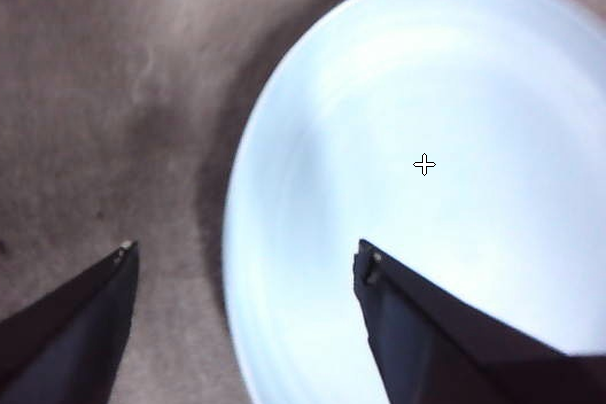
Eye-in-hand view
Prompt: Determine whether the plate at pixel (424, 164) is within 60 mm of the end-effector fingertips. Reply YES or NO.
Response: NO

